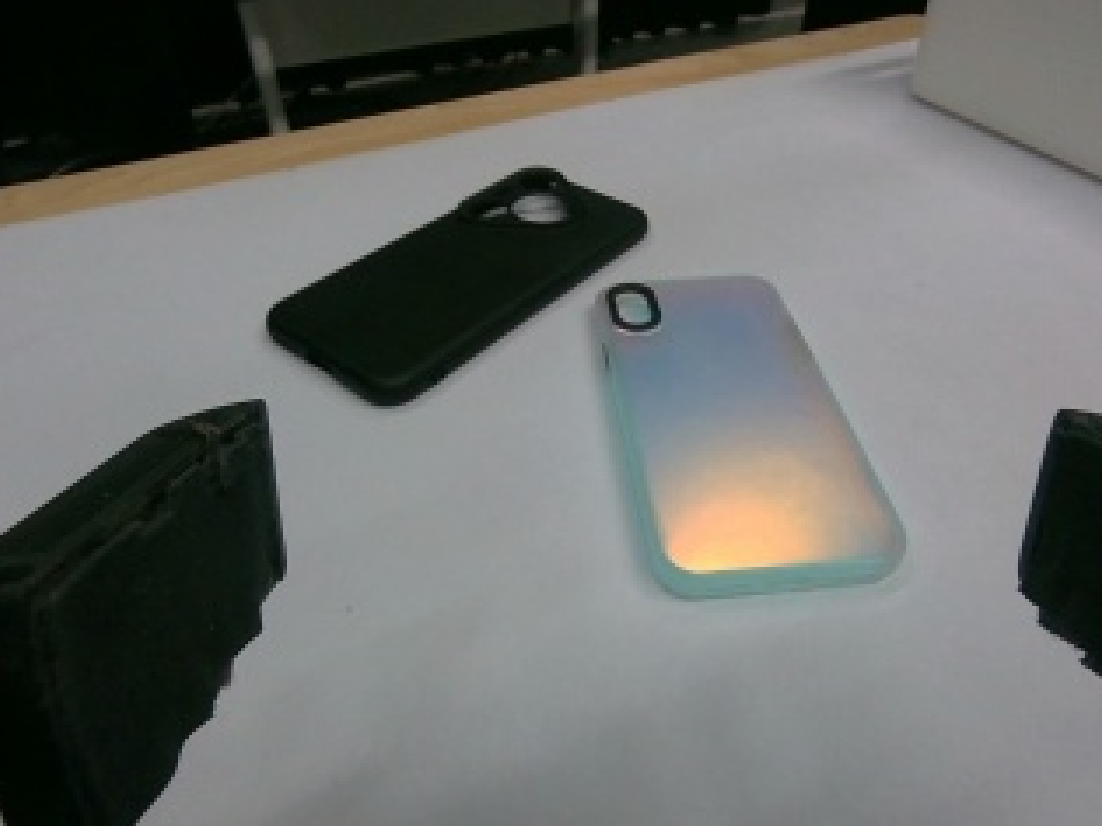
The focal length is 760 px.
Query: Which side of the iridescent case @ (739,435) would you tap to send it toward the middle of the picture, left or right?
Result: right
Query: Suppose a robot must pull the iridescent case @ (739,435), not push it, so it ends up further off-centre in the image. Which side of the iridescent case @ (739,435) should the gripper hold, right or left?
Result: right
